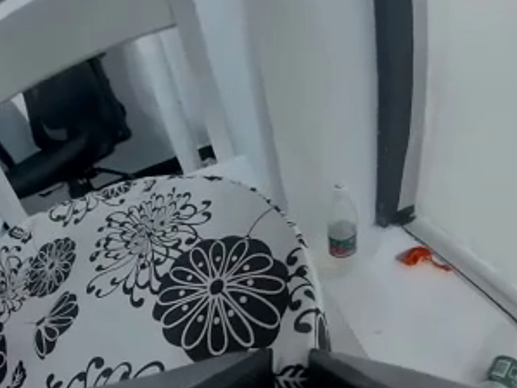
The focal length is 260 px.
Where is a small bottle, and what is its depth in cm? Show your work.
Pixel: (341, 213)
Edge pixels: (342, 186), (342, 258)
Apparent span = 258 − 186 = 72 px
Physical span ≈ 16.1 cm
Depth = focal length × physical span / apparent span = 260 × 16.1 / 72 = 58.1 cm
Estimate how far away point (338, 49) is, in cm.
43.5
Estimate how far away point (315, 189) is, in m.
0.579
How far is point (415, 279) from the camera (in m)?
0.573
